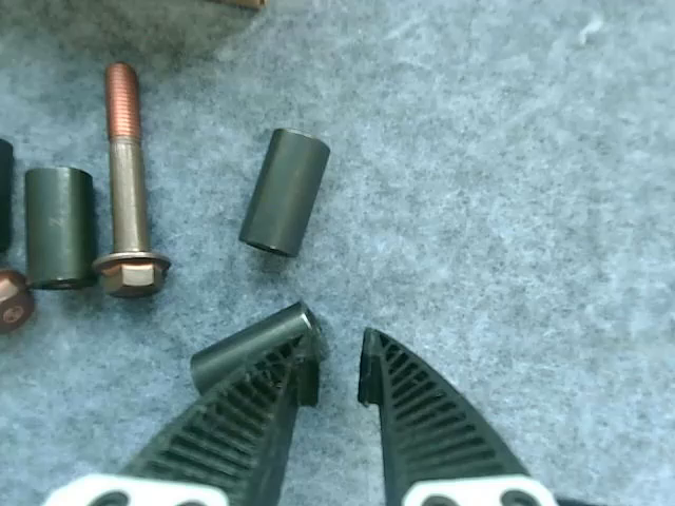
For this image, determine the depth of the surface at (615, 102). 14.5 cm
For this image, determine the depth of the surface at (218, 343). 12.7 cm
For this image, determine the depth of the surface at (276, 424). 9.4 cm
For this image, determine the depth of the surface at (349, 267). 14.2 cm
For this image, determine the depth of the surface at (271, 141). 13.5 cm
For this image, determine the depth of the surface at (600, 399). 13.3 cm
